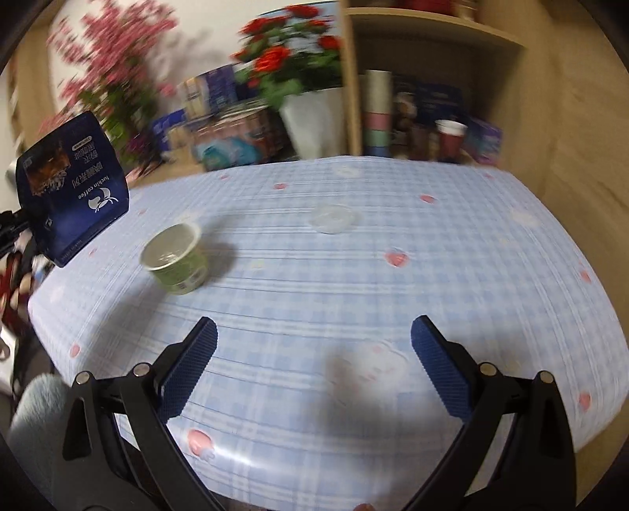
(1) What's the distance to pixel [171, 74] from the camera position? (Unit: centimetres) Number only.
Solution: 70.9
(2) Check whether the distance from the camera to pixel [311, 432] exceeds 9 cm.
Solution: Yes.
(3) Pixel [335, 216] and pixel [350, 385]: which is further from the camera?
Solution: pixel [335, 216]
